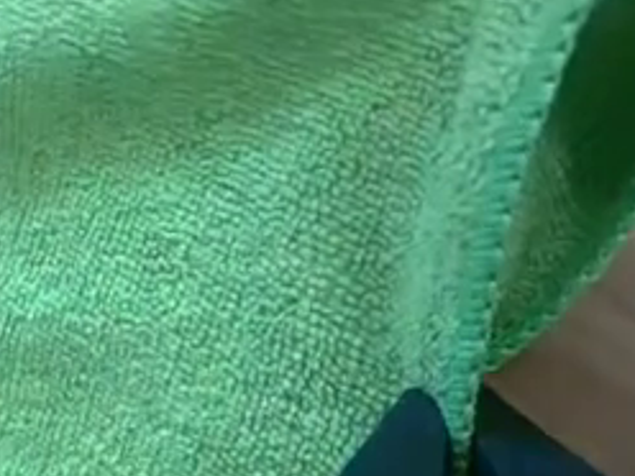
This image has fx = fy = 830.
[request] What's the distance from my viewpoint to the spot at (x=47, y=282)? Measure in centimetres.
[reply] 15.8 centimetres.
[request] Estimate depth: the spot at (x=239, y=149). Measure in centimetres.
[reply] 14.6 centimetres.
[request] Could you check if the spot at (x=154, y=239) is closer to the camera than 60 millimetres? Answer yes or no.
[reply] No.
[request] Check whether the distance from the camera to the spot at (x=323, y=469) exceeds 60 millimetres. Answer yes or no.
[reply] Yes.
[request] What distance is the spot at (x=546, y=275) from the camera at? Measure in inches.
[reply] 5.0 inches.
